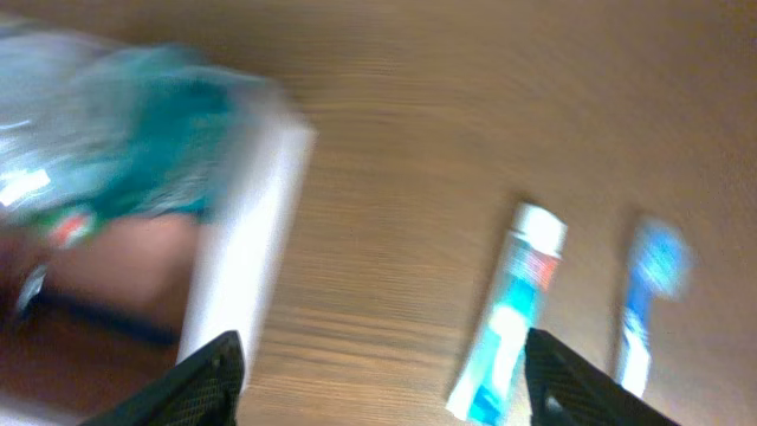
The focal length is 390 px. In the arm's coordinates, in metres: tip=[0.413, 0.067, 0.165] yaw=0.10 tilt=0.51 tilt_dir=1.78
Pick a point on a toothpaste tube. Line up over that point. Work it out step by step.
Toothpaste tube: at (479, 397)
Where the gripper would land: (392, 280)
Gap right in the image ≈ 0.059 m
Gap up in the image ≈ -0.076 m
Image right, in the arm's axes = (cos(yaw), sin(yaw)) = (cos(0.10), sin(0.10)) = (0.995, 0.100)
Image up, in the arm's axes = (-sin(yaw), cos(yaw)) = (-0.100, 0.995)
Move = gap right · image right + gap up · image up = 0.059 · (0.995, 0.100) + (-0.076) · (-0.100, 0.995) = (0.066, -0.070) m
New position = tip + move = (0.413, 0.067) + (0.066, -0.070) = (0.479, -0.003) m
Length of the move = √(0.066² + (-0.070)²) = 0.096 m
Lined up before moving (within 0.02 m)? 0.096 ≥ 0.02, so no
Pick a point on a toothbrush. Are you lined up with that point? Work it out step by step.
Toothbrush: at (660, 256)
Where the gripper would land: (392, 280)
Gap right in the image ≈ 0.181 m
Gap up in the image ≈ 0.017 m
Image right, in the arm's axes = (cos(yaw), sin(yaw)) = (cos(0.10), sin(0.10)) = (0.995, 0.100)
Image up, in the arm's axes = (-sin(yaw), cos(yaw)) = (-0.100, 0.995)
Move = gap right · image right + gap up · image up = 0.181 · (0.995, 0.100) + 0.017 · (-0.100, 0.995) = (0.178, 0.035) m
New position = tip + move = (0.413, 0.067) + (0.178, 0.035) = (0.591, 0.102) m
Length of the move = √(0.178² + 0.035²) = 0.181 m
Lined up (within 0.02 m)? 0.181 ≥ 0.02, so no
